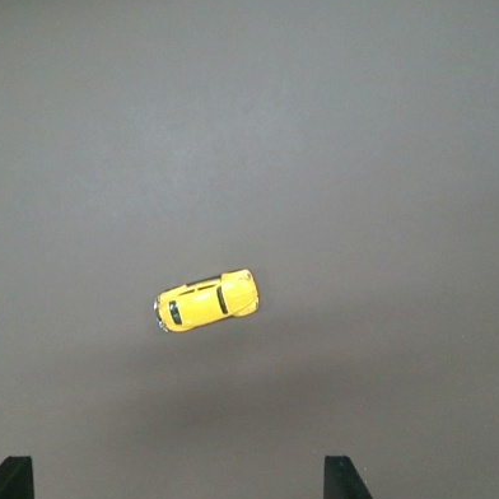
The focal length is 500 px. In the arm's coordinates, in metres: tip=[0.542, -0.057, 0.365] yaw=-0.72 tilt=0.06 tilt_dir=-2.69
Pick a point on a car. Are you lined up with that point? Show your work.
Car: pixel (186, 307)
Spot straight below the gripper: (209, 291)
Gap right in the image ≈ -0.023 m
Gap up in the image ≈ -0.016 m
Image right, in the arm's axes = (cos(yaw), sin(yaw)) = (cos(-0.72), sin(-0.72)) = (0.752, -0.659)
Image up, in the arm's axes = (-sin(yaw), cos(yaw)) = (0.659, 0.752)
Move = gap right × image right + gap up × image up = -0.023 × (0.752, -0.659) + (-0.016) × (0.659, 0.752) = (-0.028, 0.003) m
Target = tip + move = (0.542, -0.057) + (-0.028, 0.003) = (0.514, -0.054) m
Length of the move = √((-0.028)² + 0.003²) = 0.028 m
Lined up (within 0.02 m)? 0.028 ≥ 0.02, so no
